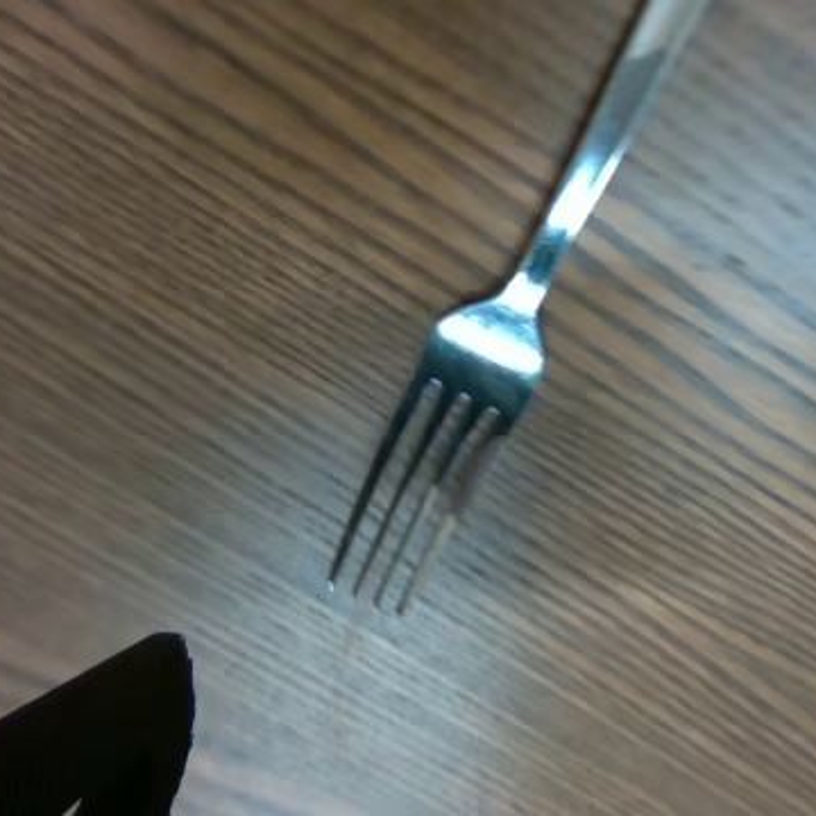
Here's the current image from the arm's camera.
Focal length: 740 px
### how far the metal fork from gripper fingers
(A) 7 centimetres
(B) 5 centimetres
(C) 2 centimetres
(D) 3 centimetres
A

